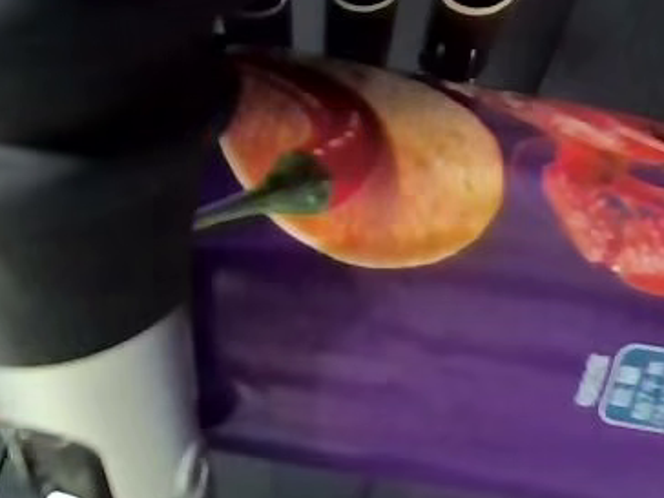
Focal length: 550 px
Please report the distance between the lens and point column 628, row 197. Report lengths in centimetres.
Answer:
~9.3 centimetres
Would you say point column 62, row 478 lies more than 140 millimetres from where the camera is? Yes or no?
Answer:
no
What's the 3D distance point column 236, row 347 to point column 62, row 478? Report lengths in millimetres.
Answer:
~28 millimetres
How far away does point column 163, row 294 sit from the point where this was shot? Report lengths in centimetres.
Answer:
~6.3 centimetres
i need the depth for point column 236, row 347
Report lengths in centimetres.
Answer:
~8.1 centimetres
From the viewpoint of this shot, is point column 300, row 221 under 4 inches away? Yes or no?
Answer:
yes
